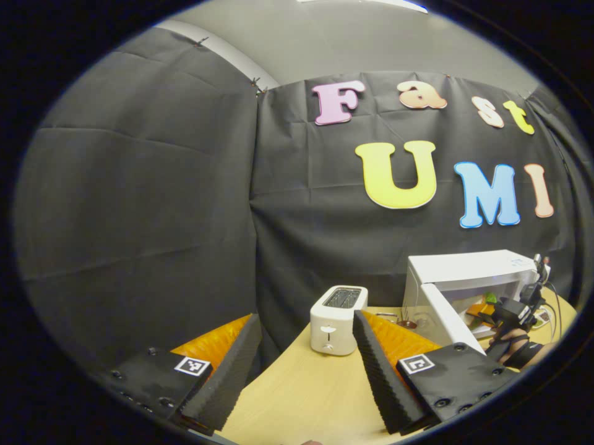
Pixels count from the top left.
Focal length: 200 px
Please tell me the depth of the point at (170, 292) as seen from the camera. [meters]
I'd estimate 0.517 m.
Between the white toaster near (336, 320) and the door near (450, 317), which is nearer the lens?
the door
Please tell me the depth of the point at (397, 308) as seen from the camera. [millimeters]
It's about 656 mm away.
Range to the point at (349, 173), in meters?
Estimated at 0.783 m.
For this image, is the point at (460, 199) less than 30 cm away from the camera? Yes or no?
no
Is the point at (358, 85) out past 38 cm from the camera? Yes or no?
yes
